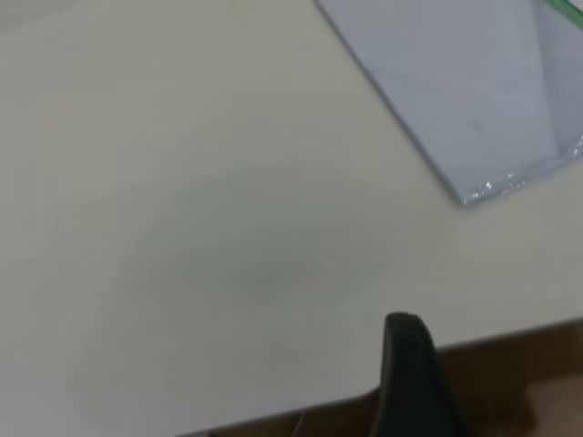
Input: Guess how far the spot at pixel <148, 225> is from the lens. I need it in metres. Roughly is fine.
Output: That's 0.52 metres.
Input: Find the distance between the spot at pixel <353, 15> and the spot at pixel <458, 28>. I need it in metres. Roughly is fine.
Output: Around 0.11 metres.
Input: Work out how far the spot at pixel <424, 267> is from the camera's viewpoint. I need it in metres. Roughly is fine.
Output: The spot at pixel <424, 267> sits about 0.50 metres away.
